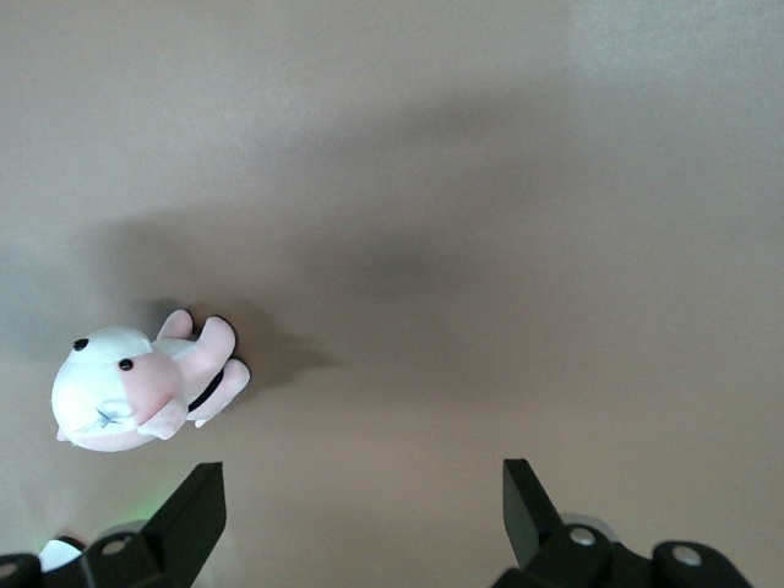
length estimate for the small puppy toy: 17.5 cm
